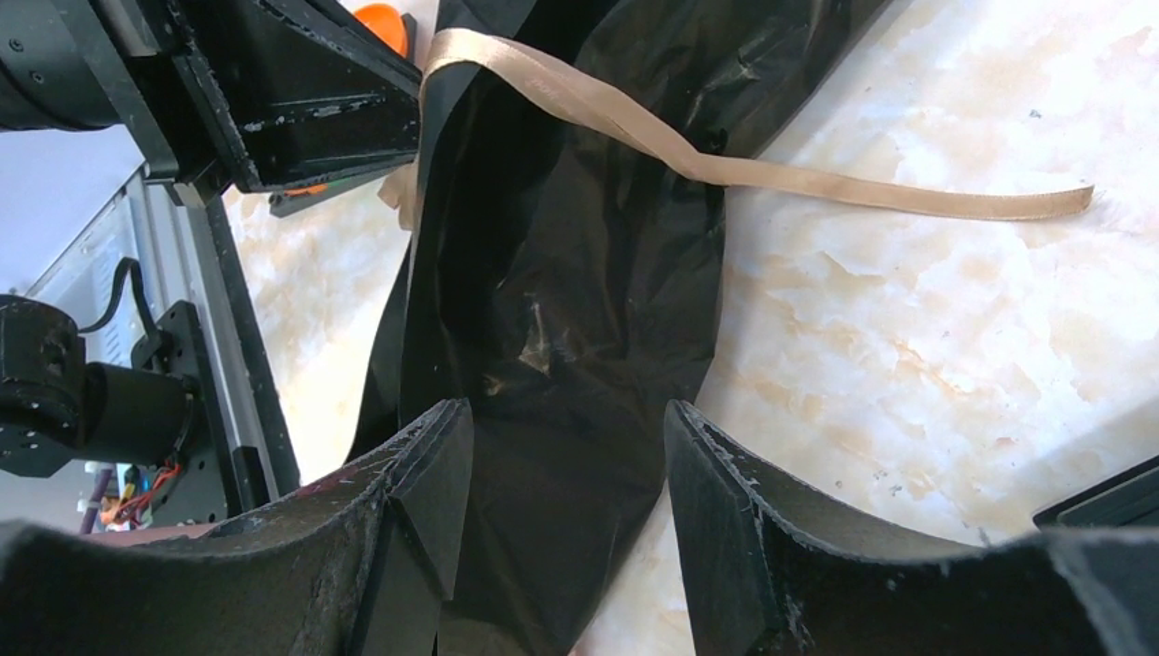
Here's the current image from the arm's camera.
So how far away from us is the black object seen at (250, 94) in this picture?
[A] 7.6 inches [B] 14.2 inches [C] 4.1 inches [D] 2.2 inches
A
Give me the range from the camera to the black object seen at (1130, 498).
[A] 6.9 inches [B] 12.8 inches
A
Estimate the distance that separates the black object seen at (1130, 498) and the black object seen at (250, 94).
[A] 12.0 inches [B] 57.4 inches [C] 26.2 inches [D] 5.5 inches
A
